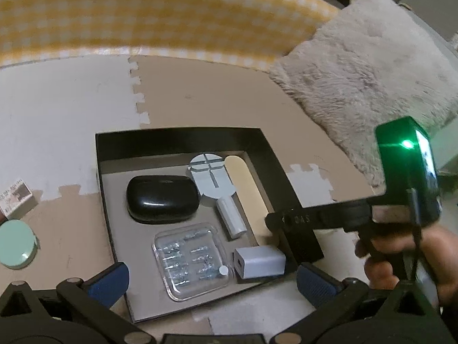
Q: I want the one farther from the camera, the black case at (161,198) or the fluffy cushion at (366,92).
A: fluffy cushion
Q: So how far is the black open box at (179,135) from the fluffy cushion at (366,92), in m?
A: 0.391
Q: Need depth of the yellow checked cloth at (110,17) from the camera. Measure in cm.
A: 32.2
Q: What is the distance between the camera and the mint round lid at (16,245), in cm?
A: 19.7
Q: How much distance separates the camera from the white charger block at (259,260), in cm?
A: 25.3
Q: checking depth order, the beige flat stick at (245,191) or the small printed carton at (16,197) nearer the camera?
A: small printed carton
